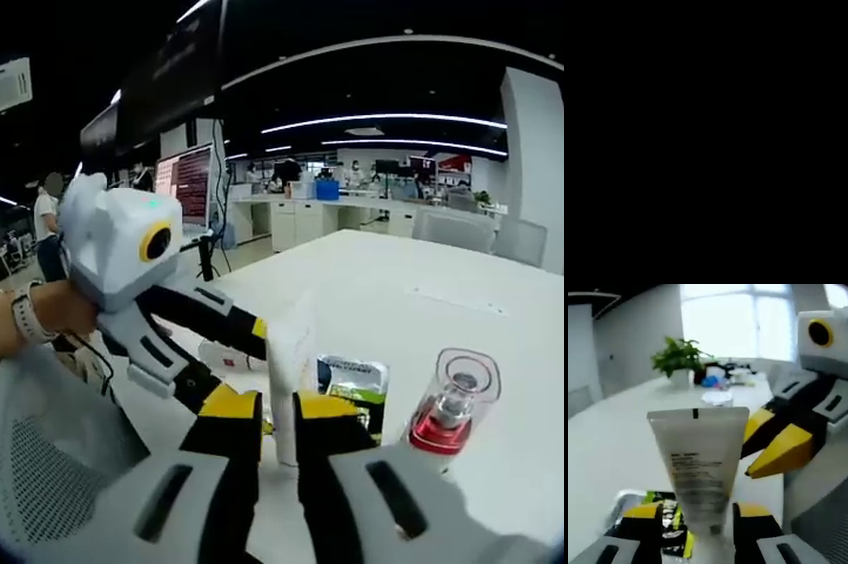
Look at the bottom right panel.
The potted plant at [679, 357] and the spot at pixel [640, 453]: which one is nearer to the camera? -> The spot at pixel [640, 453], I think.
Estimate depth: the spot at pixel [797, 375]. In centimeters, please. -> I'd estimate 14.1 cm.
How far into the scene is the spot at pixel [710, 457], counting from the camera, in centimeters? -> It's 9.2 cm away.
closer one? the spot at pixel [639, 441] / the spot at pixel [740, 402] -> Pretty sure it's the spot at pixel [639, 441].
Please tell me the depth of the spot at pixel [776, 511] as seen from the camera. In centimeters, please. -> Its depth is about 19.9 cm.
Can you measure the potted plant at [679, 357] to the spot at pixel [776, 511], in centimeters? -> Just about 89.9 cm.
What's the distance to the spot at pixel [724, 470] from the camera position, in centimeters? -> The depth is 9.9 cm.
Estimate, in the real 3D scene, the distance from the spot at pixel [724, 470] to the spot at pixel [639, 441]. In centimeters, please. -> 37.3 cm or so.
